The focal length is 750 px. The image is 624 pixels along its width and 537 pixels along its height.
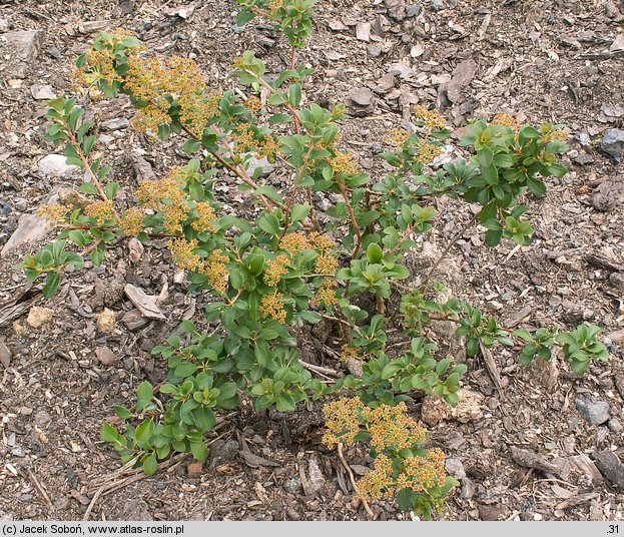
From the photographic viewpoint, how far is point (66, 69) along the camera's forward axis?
4.76 m

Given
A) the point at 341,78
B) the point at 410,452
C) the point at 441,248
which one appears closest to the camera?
the point at 410,452

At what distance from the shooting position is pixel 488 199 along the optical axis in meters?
2.74

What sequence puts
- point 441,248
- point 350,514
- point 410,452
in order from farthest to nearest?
point 441,248, point 350,514, point 410,452

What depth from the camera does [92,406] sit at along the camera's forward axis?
3.20 m

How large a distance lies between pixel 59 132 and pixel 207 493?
150 centimetres

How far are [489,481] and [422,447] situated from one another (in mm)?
312

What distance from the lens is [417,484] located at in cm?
237

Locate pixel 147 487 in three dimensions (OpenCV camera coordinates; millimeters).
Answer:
(-650, 866, 2949)

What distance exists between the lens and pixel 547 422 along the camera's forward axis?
3.21 m

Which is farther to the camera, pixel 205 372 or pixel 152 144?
pixel 152 144

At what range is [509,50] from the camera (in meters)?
4.73

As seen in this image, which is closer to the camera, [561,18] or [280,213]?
[280,213]

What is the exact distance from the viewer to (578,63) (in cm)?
454

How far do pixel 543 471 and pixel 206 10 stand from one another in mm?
3606

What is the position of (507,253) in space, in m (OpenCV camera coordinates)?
(0.99, -0.07, 3.79)

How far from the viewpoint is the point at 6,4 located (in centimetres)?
515

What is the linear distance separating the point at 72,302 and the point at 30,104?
1603 millimetres

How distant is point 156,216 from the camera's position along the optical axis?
258 cm

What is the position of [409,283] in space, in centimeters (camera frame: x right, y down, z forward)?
(45, 7, 348)

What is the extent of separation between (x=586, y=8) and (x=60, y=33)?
3466 millimetres

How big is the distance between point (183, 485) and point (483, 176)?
1663 mm
